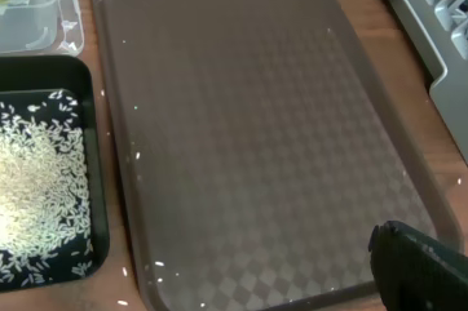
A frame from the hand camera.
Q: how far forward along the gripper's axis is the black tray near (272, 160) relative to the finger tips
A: 25.7 cm
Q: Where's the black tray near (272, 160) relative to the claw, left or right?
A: right
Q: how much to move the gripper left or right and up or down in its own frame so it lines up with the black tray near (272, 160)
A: right 8.7 cm, then down 15.4 cm
